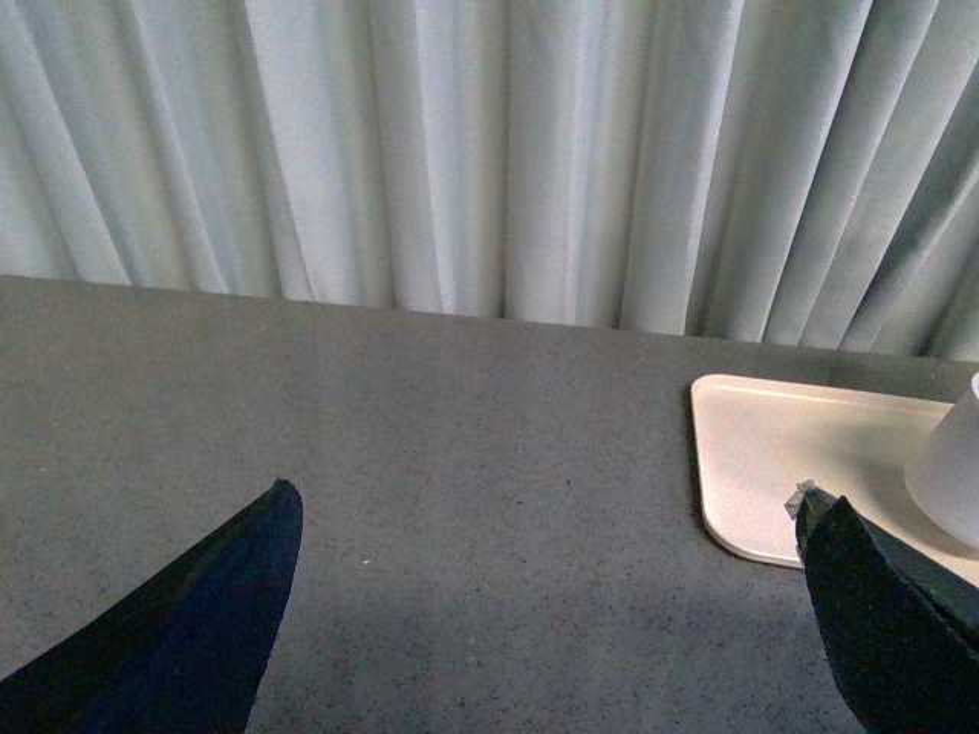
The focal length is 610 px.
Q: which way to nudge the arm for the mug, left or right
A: Right
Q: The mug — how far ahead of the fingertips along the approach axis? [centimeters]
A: 22 cm
